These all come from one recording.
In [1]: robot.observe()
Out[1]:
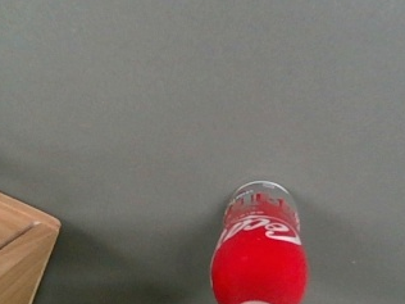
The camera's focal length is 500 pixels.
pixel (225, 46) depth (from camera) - 34.1cm
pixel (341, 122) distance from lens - 34.3cm
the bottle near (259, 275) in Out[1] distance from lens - 22.6cm
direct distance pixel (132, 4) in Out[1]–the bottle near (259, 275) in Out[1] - 20.6cm
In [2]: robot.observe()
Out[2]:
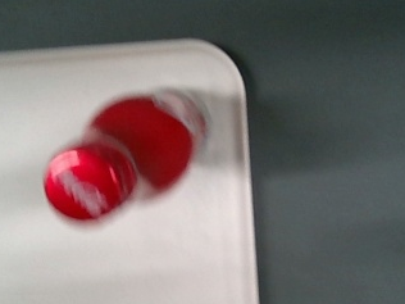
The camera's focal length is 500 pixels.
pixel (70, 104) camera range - 34.6cm
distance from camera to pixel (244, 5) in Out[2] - 32.9cm
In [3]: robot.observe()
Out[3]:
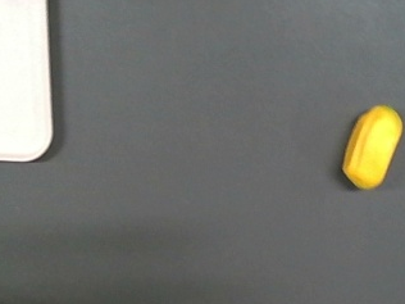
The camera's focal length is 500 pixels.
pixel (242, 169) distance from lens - 52.3cm
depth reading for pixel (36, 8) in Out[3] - 52.2cm
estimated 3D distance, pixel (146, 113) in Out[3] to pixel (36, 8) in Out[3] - 14.9cm
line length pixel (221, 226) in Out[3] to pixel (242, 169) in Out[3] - 6.7cm
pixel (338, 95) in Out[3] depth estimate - 50.3cm
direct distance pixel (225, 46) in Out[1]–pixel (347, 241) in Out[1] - 16.6cm
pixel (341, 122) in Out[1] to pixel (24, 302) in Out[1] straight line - 25.9cm
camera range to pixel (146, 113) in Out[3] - 52.6cm
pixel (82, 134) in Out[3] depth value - 53.6cm
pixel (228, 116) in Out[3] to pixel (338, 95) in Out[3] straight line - 11.4cm
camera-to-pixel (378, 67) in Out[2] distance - 32.7cm
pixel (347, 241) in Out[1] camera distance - 35.7cm
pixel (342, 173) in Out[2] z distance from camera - 34.0cm
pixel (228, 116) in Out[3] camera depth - 51.8cm
